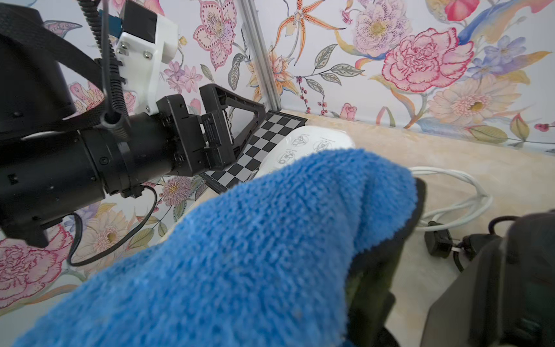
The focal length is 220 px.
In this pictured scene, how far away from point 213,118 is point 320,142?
14.4 cm

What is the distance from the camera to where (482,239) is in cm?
34.6

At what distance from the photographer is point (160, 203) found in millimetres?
579

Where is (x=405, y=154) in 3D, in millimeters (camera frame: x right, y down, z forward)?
(297, -44, 523)

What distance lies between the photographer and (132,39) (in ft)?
0.559

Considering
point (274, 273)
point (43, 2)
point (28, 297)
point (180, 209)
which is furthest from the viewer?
point (180, 209)

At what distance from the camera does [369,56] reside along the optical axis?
0.523 metres

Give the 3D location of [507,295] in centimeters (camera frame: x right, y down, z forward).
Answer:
(15.0, 7.4, 15.5)

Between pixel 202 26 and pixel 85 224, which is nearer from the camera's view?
pixel 85 224

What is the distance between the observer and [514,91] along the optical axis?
1.417ft

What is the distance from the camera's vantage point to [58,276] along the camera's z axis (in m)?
0.449

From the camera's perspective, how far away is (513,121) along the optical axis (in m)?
0.465

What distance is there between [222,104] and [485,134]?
1.996 ft

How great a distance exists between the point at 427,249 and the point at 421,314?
0.097 m

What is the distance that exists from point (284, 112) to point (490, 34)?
52.9 centimetres

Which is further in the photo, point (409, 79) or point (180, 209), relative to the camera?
point (180, 209)

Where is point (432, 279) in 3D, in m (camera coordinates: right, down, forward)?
(0.243, 0.154, 0.363)

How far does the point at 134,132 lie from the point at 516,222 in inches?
11.86

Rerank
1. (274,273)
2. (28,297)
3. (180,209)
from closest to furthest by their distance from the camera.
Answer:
1. (274,273)
2. (28,297)
3. (180,209)

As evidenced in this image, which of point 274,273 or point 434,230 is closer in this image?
point 274,273

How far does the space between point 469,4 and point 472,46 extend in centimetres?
7.0

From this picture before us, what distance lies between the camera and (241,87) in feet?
2.243

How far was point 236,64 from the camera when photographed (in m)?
0.646
